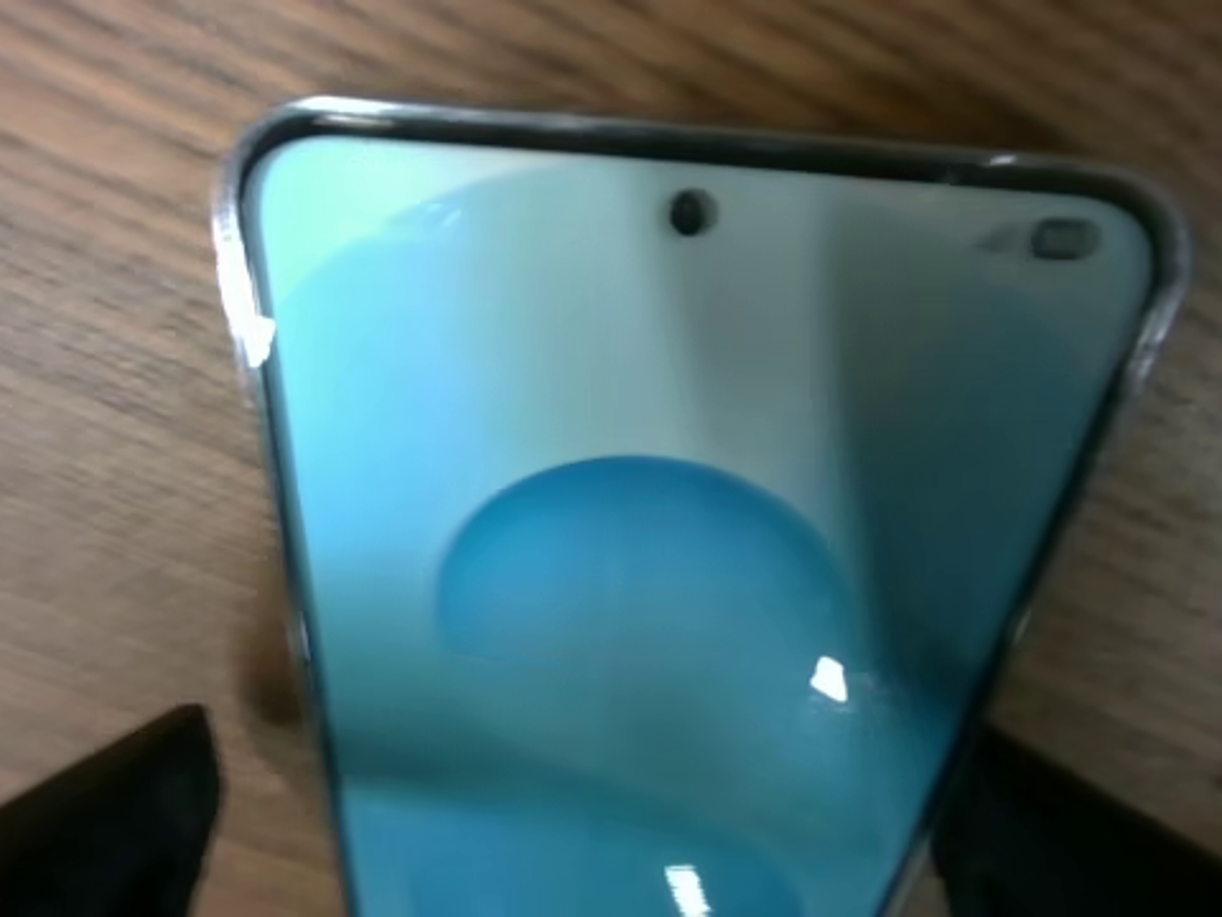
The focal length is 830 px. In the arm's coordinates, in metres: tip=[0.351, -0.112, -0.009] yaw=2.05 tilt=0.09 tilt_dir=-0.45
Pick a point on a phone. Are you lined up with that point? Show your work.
Phone: at (698, 378)
Where the gripper would land: (575, 752)
Error right in the image ≈ 0.009 m
Error up in the image ≈ 0.048 m
Image right, in the arm's axes = (cos(yaw), sin(yaw)) = (cos(2.05), sin(2.05)) = (-0.461, 0.887)
Image up, in the arm's axes = (-sin(yaw), cos(yaw)) = (-0.887, -0.461)
Move = error right * image right + error up * image up = 0.009 * (-0.461, 0.887) + 0.048 * (-0.887, -0.461) = (-0.047, -0.014) m
New position = tip + move = (0.351, -0.112) + (-0.047, -0.014) = (0.304, -0.126) m
Length of the move = sqrt((-0.047)^2 + (-0.014)^2) = 0.049 m
Lined up (within 0.02 m)? 0.049 >= 0.02, so no
